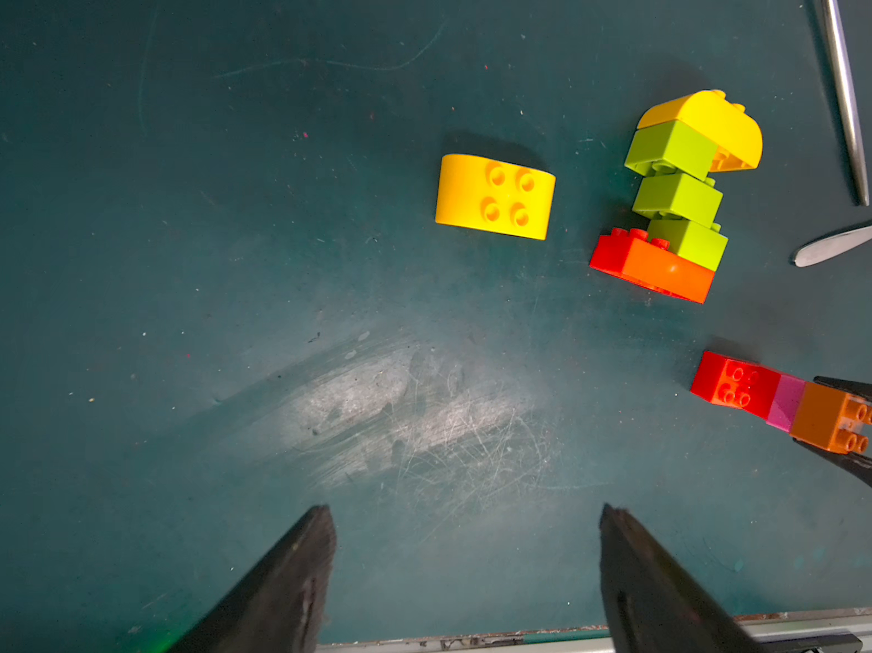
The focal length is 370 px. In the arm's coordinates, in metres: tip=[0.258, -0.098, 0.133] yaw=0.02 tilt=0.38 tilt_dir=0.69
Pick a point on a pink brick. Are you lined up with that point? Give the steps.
Pink brick: pixel (784, 402)
Going straight down, the gripper lands at: (404, 363)
Gap right in the image ≈ 0.238 m
Gap up in the image ≈ -0.035 m
Image right, in the arm's axes = (cos(yaw), sin(yaw)) = (cos(0.02), sin(0.02)) = (1.000, 0.020)
Image up, in the arm's axes = (-sin(yaw), cos(yaw)) = (-0.020, 1.000)
Move = gap right · image right + gap up · image up = 0.238 · (1.000, 0.020) + (-0.035) · (-0.020, 1.000) = (0.239, -0.030) m
Goal = tip + move = (0.258, -0.098) + (0.239, -0.030) = (0.497, -0.128) m
Distance to move = √(0.239² + (-0.030)²) = 0.241 m
Lined up (within 0.02 m)? 0.241 ≥ 0.02, so no
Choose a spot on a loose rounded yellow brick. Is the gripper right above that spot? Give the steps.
Loose rounded yellow brick: pixel (493, 195)
Going straight down, the gripper lands at: (404, 363)
Gap right in the image ≈ 0.045 m
Gap up in the image ≈ 0.085 m
Image right, in the arm's axes = (cos(yaw), sin(yaw)) = (cos(0.02), sin(0.02)) = (1.000, 0.020)
Image up, in the arm's axes = (-sin(yaw), cos(yaw)) = (-0.020, 1.000)
Move = gap right · image right + gap up · image up = 0.045 · (1.000, 0.020) + 0.085 · (-0.020, 1.000) = (0.043, 0.086) m
Goal = tip + move = (0.258, -0.098) + (0.043, 0.086) = (0.301, -0.012) m
Distance to move = √(0.043² + 0.086²) = 0.096 m
Lined up (within 0.02 m)? 0.096 ≥ 0.02, so no
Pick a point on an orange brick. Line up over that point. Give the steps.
Orange brick: pixel (831, 421)
Going straight down, the gripper lands at: (404, 363)
Gap right in the image ≈ 0.230 m
Gap up in the image ≈ -0.032 m
Image right, in the arm's axes = (cos(yaw), sin(yaw)) = (cos(0.02), sin(0.02)) = (1.000, 0.020)
Image up, in the arm's axes = (-sin(yaw), cos(yaw)) = (-0.020, 1.000)
Move = gap right · image right + gap up · image up = 0.230 · (1.000, 0.020) + (-0.032) · (-0.020, 1.000) = (0.231, -0.027) m
Goal = tip + move = (0.258, -0.098) + (0.231, -0.027) = (0.489, -0.125) m
Distance to move = √(0.231² + (-0.027)²) = 0.233 m
Lined up to begin with (within 0.02 m)? 0.233 ≥ 0.02, so no
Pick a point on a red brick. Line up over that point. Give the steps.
Red brick: pixel (732, 383)
Going straight down, the gripper lands at: (404, 363)
Gap right in the image ≈ 0.229 m
Gap up in the image ≈ -0.033 m
Image right, in the arm's axes = (cos(yaw), sin(yaw)) = (cos(0.02), sin(0.02)) = (1.000, 0.020)
Image up, in the arm's axes = (-sin(yaw), cos(yaw)) = (-0.020, 1.000)
Move = gap right · image right + gap up · image up = 0.229 · (1.000, 0.020) + (-0.033) · (-0.020, 1.000) = (0.230, -0.028) m
Goal = tip + move = (0.258, -0.098) + (0.230, -0.028) = (0.488, -0.126) m
Distance to move = √(0.230² + (-0.028)²) = 0.232 m
Lined up to begin with (within 0.02 m)? 0.232 ≥ 0.02, so no
